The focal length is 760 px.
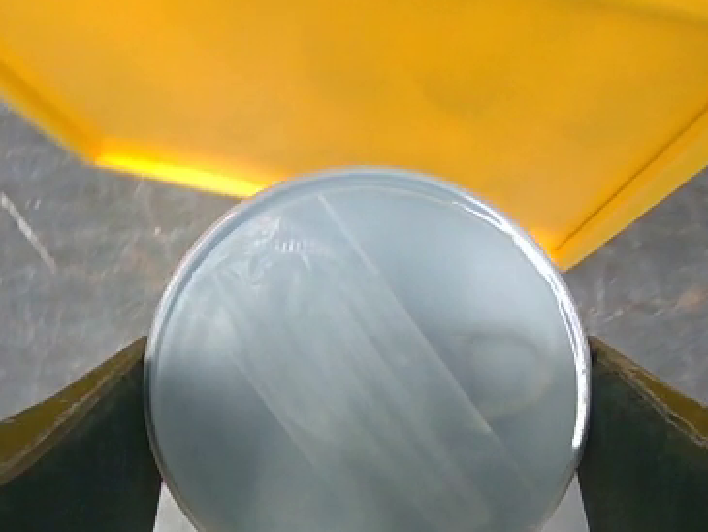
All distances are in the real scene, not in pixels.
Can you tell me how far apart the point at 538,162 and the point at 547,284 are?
0.24 metres

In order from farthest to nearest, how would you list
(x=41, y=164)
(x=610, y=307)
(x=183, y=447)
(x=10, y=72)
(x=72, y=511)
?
(x=41, y=164) > (x=610, y=307) > (x=10, y=72) > (x=183, y=447) > (x=72, y=511)

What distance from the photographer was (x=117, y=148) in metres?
0.52

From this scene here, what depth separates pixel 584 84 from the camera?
0.26m

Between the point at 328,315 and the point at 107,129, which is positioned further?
the point at 107,129

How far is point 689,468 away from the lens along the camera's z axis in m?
0.09

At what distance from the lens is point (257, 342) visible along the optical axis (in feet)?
0.39

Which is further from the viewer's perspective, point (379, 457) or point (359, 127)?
point (359, 127)

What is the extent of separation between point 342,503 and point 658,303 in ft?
1.45

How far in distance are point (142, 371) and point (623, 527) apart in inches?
3.24

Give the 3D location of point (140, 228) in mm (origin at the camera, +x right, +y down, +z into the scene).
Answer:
(-149, -26, 537)

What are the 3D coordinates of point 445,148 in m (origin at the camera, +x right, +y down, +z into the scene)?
(0.043, -0.056, 0.360)

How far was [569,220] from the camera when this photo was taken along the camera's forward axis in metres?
0.43

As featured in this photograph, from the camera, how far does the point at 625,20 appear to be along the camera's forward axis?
0.21 metres

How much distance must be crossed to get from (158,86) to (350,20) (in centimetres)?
15.1

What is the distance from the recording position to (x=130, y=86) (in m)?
0.38

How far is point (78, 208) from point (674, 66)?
42.9 centimetres

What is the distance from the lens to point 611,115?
277 mm

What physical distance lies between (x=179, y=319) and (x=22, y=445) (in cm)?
3.4

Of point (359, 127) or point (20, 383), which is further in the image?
point (20, 383)

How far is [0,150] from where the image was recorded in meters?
0.55

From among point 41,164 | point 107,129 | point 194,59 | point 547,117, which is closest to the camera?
point 547,117

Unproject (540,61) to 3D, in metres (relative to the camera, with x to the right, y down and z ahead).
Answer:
(0.061, -0.067, 0.248)
